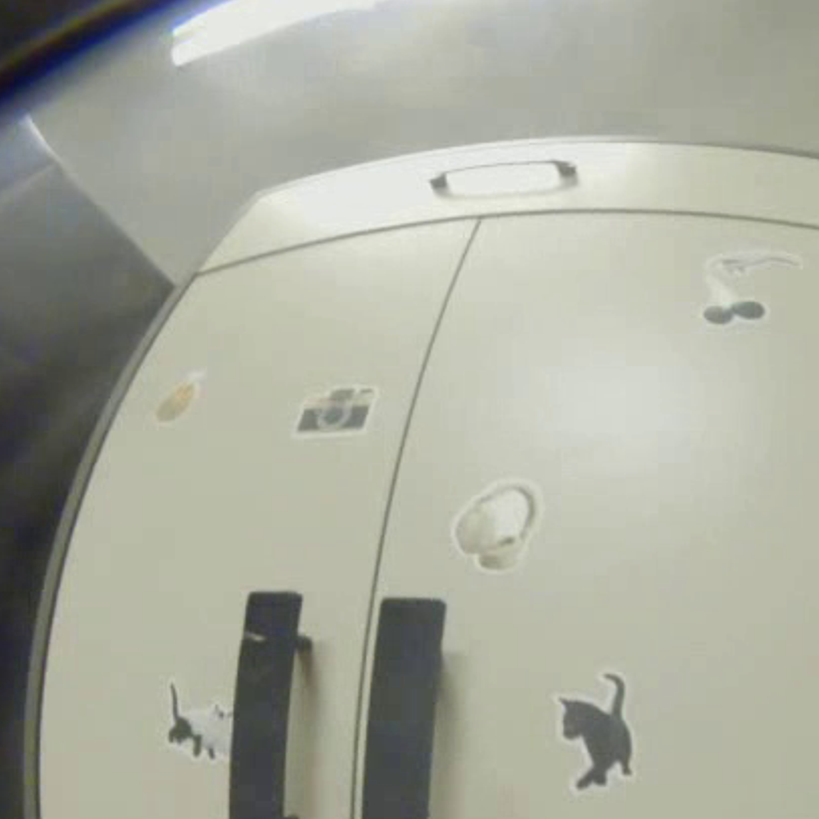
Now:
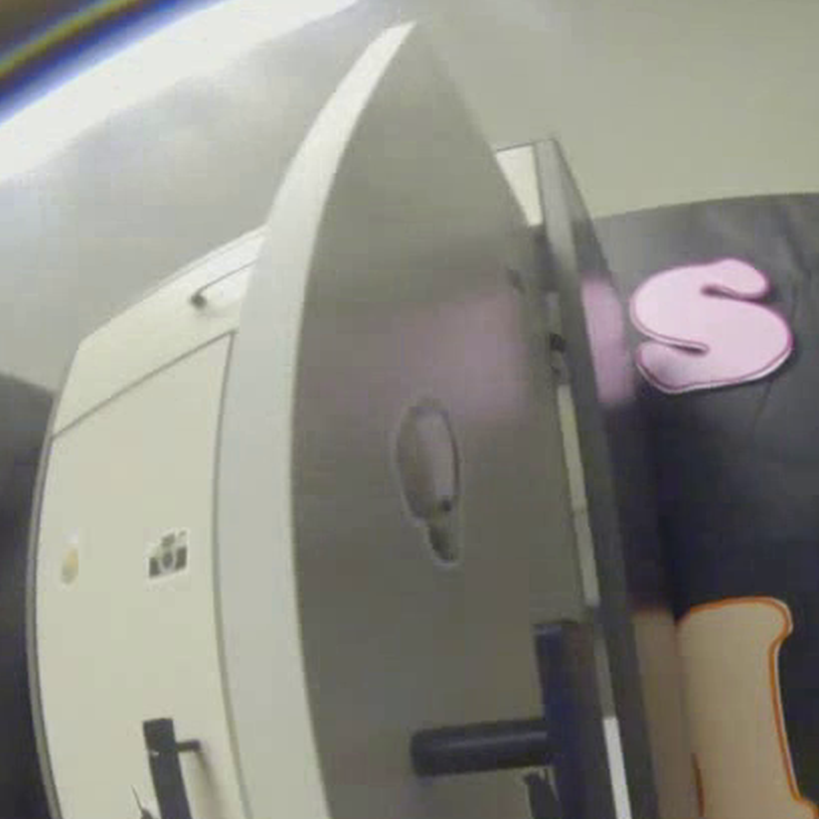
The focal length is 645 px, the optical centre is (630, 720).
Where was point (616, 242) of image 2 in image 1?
hidden
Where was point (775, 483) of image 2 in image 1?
out of view
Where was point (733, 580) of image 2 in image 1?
out of view
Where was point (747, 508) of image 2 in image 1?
out of view
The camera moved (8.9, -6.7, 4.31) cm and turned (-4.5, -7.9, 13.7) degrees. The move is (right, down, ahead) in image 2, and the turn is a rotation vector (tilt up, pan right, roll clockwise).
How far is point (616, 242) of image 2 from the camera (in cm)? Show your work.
Match in image 1: hidden, so can't triangulate
Depth: about 64.3 cm
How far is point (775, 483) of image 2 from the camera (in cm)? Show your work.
Match in image 1: out of view, so can't triangulate
Depth: about 64.5 cm
